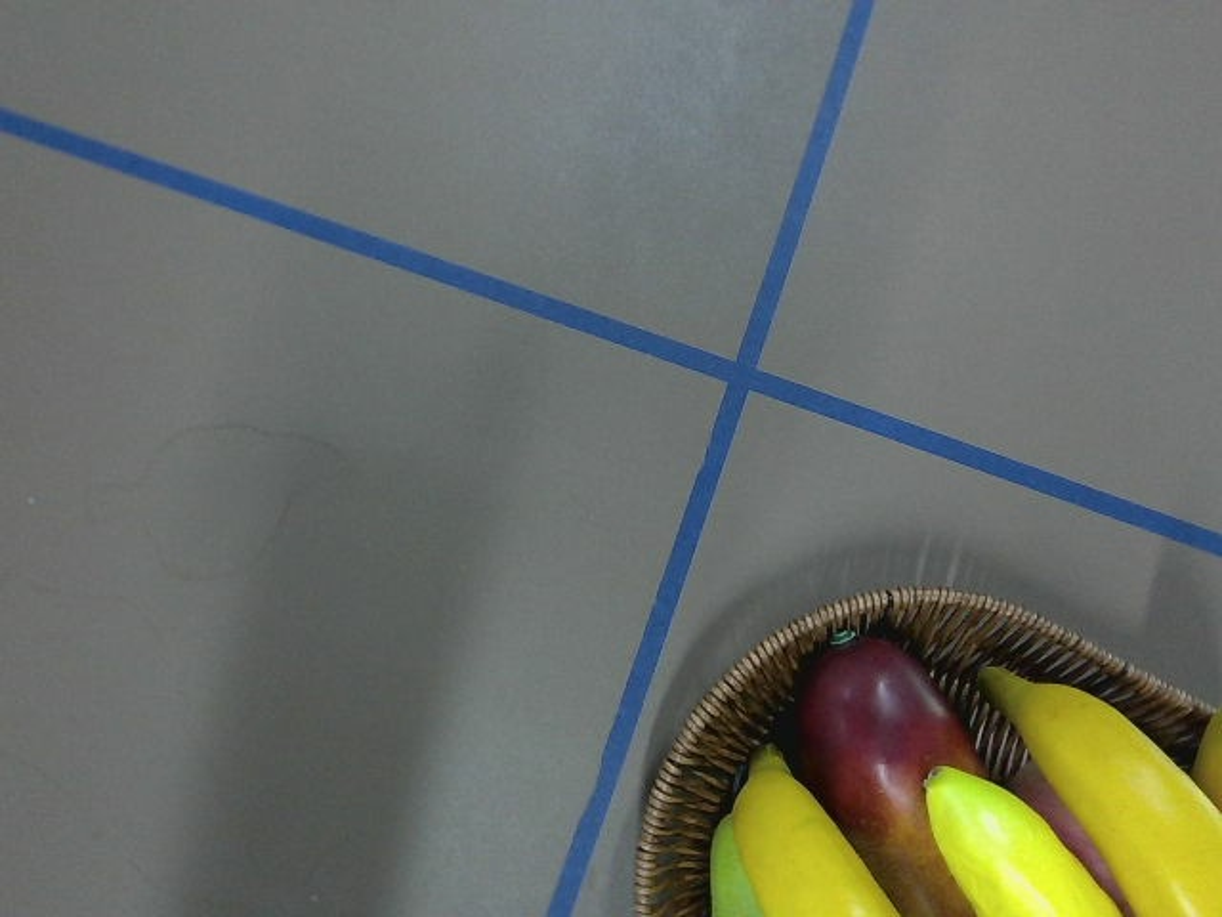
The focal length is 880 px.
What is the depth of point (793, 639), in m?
0.351
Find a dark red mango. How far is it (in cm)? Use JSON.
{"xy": [875, 721], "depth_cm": 33.3}
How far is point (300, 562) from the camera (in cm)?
37.6
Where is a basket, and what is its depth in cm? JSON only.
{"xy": [957, 631], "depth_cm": 36.9}
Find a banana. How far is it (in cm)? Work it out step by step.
Pixel: (1152, 822)
Edge pixels: (1072, 811), (1161, 751)
Size in the image = sqrt((1161 - 1072)^2 + (811 - 751)^2) = 107 px
Actual size ≈ 3.7 cm
Depth = focal length * actual size / size in the image = 880 * 3.7 / 107 = 30.4 cm
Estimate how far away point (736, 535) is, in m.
0.392
